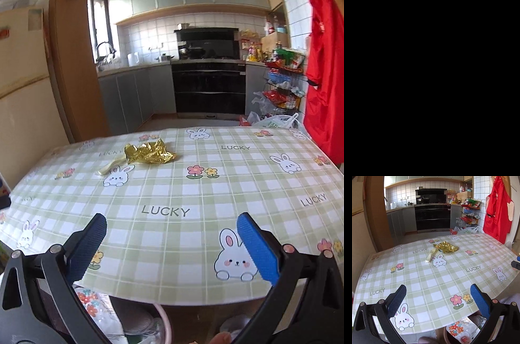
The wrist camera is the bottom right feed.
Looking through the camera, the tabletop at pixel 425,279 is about 32.1 centimeters away.
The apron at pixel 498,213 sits 58.5 centimeters from the camera.
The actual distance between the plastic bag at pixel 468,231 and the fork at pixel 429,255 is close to 119.9 centimeters.
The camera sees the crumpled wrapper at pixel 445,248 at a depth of 47.4 centimeters.
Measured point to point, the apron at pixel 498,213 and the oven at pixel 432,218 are 160.5 centimeters apart.
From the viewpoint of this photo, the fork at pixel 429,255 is 42.1 centimeters away.
